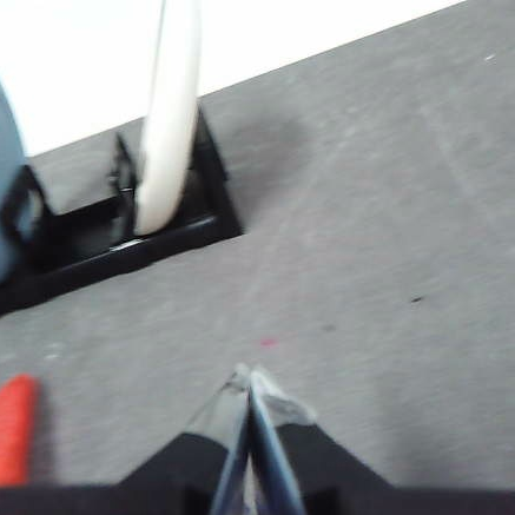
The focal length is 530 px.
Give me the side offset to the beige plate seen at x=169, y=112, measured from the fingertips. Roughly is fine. left by 5 centimeters
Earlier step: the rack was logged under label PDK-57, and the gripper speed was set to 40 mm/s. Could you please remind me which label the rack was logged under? PDK-57
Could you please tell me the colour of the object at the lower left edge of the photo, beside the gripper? Red
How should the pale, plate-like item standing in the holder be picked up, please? Pinch its rim gently and lift straight up
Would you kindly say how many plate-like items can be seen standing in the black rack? Two
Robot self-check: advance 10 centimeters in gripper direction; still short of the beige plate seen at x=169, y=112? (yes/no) yes
